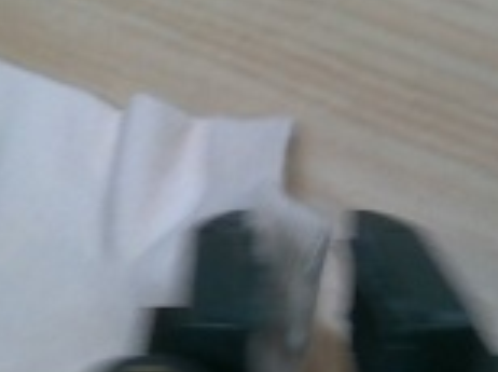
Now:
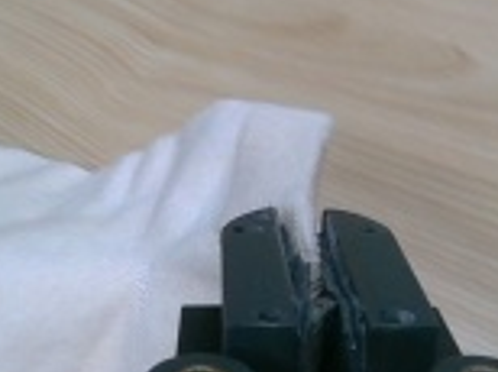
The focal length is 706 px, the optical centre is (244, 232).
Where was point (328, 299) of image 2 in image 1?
on the gripper
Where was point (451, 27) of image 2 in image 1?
out of view
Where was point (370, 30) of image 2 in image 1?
out of view
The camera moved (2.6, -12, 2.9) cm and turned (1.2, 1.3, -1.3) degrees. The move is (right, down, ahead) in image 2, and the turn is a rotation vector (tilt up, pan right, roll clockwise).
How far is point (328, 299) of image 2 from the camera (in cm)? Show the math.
In image 1: it moves with the camera, so can't triangulate
Estimated depth: about 8.5 cm
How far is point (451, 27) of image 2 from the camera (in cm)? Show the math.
In image 1: out of view, so can't triangulate
Estimated depth: about 20.8 cm
